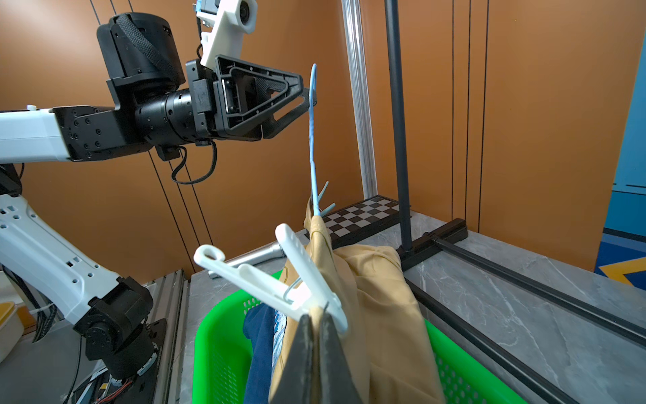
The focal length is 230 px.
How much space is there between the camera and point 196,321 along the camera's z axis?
489 millimetres

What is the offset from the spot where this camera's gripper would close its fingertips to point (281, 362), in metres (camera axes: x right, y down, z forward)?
(-0.031, 0.083, 0.101)

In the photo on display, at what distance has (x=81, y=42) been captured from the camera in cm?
51.5

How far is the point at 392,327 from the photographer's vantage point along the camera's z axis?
0.845 ft

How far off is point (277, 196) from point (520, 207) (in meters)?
0.65

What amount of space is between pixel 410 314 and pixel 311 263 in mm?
224

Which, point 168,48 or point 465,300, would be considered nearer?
point 168,48

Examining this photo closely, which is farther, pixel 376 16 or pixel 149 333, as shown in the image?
pixel 376 16

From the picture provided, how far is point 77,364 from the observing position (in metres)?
0.43

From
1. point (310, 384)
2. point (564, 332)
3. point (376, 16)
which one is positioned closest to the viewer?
point (310, 384)

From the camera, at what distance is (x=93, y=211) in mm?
586

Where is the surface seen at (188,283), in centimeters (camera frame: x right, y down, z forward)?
(-36.5, 23.1, 64.9)

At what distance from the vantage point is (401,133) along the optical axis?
43.7 cm

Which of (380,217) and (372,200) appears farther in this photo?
(372,200)

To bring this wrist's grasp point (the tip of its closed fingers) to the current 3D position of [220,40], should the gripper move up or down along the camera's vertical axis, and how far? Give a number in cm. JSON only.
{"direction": "up", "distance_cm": 19.6}

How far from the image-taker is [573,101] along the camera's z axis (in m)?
0.39

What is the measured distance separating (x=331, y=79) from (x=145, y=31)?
64.0 cm

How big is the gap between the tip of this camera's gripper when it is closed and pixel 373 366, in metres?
0.16

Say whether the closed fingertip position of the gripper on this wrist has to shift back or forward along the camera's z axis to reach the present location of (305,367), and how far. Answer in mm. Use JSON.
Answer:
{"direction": "back", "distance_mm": 29}

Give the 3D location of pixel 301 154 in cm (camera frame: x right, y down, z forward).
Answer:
(-5.2, -13.9, 79.1)

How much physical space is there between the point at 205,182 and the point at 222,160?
8.0 centimetres

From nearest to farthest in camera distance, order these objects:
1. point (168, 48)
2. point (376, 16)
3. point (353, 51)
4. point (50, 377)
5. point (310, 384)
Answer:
point (310, 384) → point (168, 48) → point (50, 377) → point (376, 16) → point (353, 51)

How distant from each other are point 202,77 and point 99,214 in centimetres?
62.1

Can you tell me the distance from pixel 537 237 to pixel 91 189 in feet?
3.48

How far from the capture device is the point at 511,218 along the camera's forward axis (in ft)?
1.71

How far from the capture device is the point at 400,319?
10.37 inches

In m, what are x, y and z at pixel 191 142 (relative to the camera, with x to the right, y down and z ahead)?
(-0.144, -0.059, 0.260)
